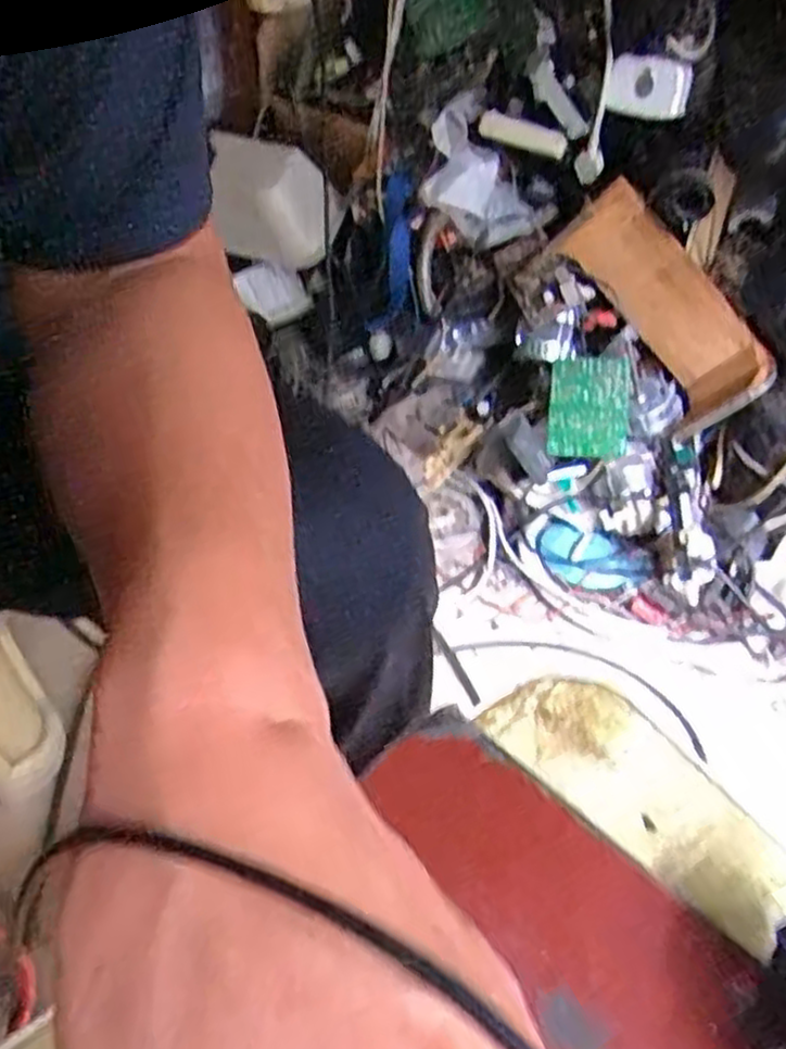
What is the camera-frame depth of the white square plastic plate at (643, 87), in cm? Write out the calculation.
Edges: (607, 87), (691, 87)
Real size parallel to the image plane ≈ 9.3 cm
Apparent size = 691 - 607 = 84 px
Focal length ≈ 840 px
Depth = focal length × real size / apparent size = 840 × 9.3 / 84 = 93.0 cm
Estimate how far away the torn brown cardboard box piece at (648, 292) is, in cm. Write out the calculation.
Edges: (589, 202), (735, 412)
Real size parallel to the image plane ≈ 31.2 cm
Apparent size = √((735 - 589)² + (412 - 202)²) = 256 px
Depth = focal length × real size / apparent size = 840 × 31.2 / 256 = 102.4 cm
